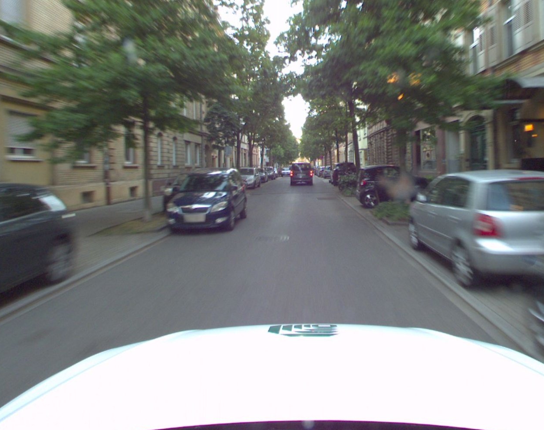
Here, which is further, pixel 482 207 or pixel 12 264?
pixel 12 264

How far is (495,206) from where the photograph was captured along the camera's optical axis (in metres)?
5.18

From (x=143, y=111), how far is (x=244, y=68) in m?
3.36

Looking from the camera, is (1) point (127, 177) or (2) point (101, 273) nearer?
(2) point (101, 273)

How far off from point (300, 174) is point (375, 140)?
8.27 meters

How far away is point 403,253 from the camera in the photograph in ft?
25.0

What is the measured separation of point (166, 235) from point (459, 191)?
7.30 meters

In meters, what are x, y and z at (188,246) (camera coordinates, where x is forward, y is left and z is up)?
(9.07, 1.72, -0.60)

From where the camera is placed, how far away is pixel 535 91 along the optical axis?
11.2 m

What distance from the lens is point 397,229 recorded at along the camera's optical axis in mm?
10014

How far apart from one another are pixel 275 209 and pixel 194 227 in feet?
19.8

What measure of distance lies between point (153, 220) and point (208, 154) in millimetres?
25169

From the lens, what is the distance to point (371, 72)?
8.97 metres

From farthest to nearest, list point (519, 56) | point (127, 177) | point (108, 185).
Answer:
point (127, 177)
point (108, 185)
point (519, 56)

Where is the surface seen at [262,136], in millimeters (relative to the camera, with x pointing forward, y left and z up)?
(46430, 978, 8758)

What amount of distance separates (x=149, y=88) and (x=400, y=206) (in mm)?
8069

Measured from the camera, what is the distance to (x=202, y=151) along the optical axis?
34532mm

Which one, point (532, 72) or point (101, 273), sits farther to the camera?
point (532, 72)

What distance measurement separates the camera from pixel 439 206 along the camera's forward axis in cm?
610

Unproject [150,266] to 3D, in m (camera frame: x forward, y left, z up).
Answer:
(7.31, 1.99, -0.80)

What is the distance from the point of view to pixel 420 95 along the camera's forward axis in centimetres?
1115

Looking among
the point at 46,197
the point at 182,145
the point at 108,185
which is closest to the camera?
the point at 46,197

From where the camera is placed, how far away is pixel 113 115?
10.0m
